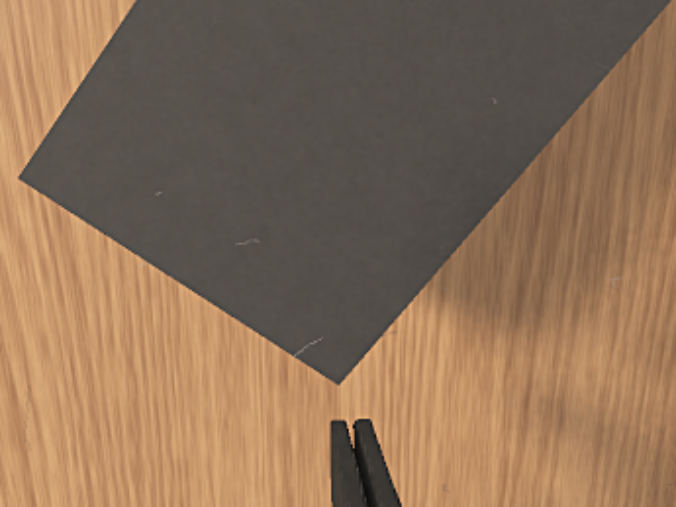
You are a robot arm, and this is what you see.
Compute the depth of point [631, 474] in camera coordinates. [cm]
Point [631, 474] sits about 19.2 centimeters away.
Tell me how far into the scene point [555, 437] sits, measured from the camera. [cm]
It's about 18.3 centimeters away.
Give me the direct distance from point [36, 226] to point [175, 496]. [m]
Around 0.083 meters, point to point.
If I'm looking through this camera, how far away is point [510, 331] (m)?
Depth: 0.168 meters.
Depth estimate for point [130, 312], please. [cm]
Somewhere near 14.7 centimeters.
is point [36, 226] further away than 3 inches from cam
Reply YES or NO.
YES
